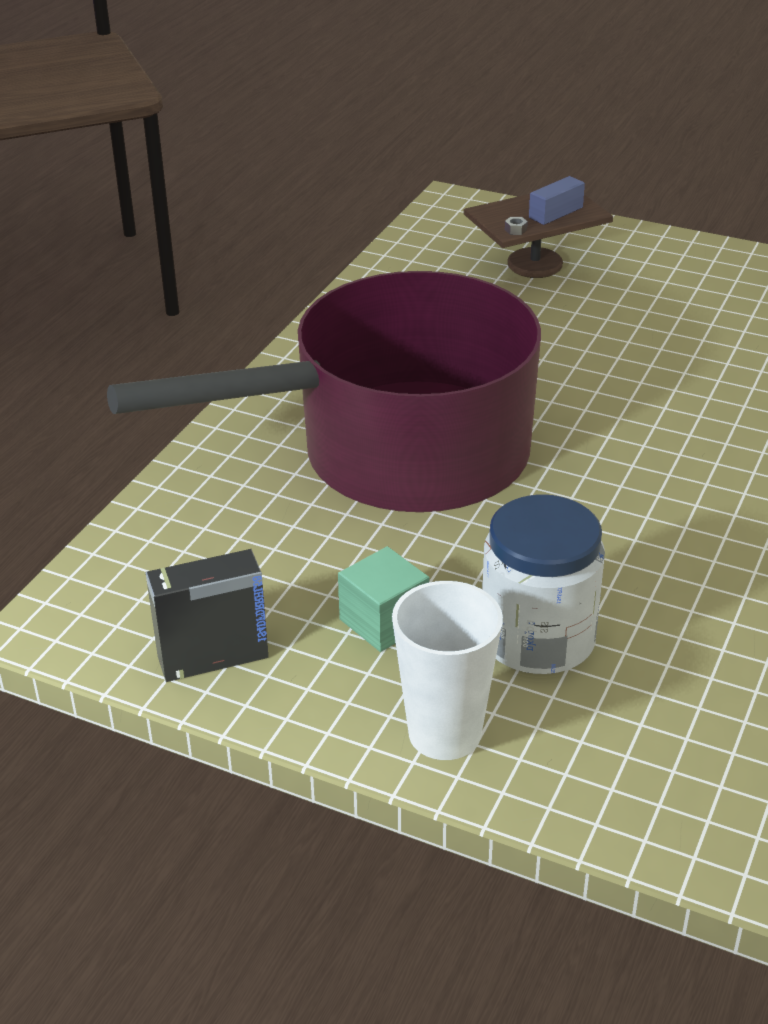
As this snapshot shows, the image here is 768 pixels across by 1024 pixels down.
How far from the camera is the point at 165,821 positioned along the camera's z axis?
1.951 m

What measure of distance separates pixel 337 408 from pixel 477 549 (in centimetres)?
15.7

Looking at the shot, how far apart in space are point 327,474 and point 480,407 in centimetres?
15.3

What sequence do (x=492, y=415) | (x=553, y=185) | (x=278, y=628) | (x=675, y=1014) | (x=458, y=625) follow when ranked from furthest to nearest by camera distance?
(x=675, y=1014), (x=553, y=185), (x=492, y=415), (x=278, y=628), (x=458, y=625)

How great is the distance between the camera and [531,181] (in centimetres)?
349.5

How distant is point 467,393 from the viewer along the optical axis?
1125mm

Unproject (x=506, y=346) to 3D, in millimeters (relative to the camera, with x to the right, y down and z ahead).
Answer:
(107, -144, 1272)

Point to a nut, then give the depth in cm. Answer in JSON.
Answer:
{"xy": [516, 225], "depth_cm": 143.7}

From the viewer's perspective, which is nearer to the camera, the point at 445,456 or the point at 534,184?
the point at 445,456

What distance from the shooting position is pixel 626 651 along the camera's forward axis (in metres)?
1.058

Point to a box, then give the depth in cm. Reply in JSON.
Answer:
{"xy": [208, 614], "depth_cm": 101.3}

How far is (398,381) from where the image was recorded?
1338mm

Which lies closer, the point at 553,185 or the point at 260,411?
the point at 260,411

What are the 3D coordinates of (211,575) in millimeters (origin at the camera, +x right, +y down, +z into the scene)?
(-119, 44, 1004)

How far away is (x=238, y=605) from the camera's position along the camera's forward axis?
1.017 meters

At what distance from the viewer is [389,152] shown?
363.6 cm

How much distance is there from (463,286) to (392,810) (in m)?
0.509

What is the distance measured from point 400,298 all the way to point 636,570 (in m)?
0.335

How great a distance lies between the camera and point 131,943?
5.901ft
